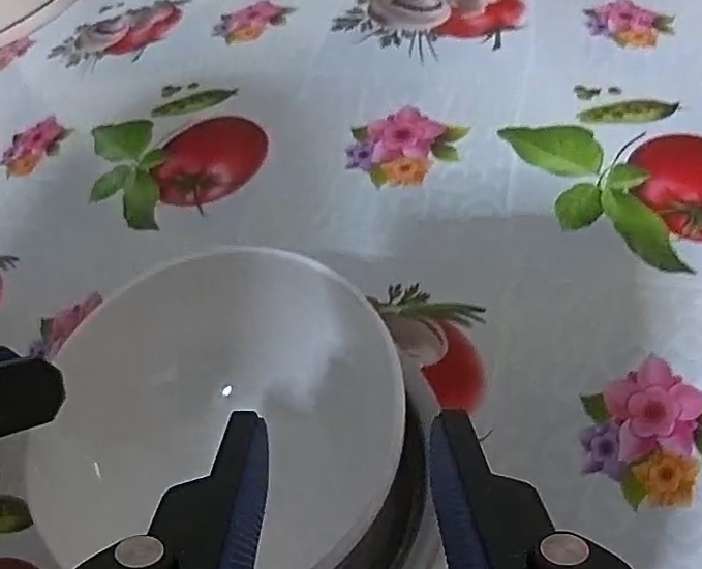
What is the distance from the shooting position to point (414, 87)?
329mm

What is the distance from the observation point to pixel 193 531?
83 mm

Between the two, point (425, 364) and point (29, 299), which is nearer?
point (425, 364)

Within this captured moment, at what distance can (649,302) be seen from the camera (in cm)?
23.0

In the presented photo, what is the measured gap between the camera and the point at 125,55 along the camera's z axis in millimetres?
418

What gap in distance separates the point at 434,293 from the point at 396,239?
33 mm

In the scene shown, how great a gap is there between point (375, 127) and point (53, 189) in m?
0.19

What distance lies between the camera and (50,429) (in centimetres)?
16.7

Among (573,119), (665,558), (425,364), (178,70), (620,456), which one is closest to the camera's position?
(665,558)

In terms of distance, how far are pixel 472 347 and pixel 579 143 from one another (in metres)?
0.12

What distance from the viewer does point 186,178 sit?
32.3 cm

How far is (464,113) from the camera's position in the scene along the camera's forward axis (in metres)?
0.31

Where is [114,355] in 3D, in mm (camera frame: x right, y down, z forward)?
(-71, 22, 181)

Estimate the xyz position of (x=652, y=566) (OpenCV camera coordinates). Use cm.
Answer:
(9.8, 9.2, 17.6)

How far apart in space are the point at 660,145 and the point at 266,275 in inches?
8.17

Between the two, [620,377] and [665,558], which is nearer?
[665,558]

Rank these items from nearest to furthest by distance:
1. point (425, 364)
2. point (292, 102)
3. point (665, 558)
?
point (665, 558) → point (425, 364) → point (292, 102)

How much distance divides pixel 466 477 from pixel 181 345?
111mm

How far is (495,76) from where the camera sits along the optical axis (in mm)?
323

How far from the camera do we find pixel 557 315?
0.24 metres

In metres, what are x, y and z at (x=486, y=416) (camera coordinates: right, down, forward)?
(0.048, 0.047, 0.219)

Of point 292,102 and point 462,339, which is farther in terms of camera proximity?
point 292,102

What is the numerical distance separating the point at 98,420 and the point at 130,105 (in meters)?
0.26
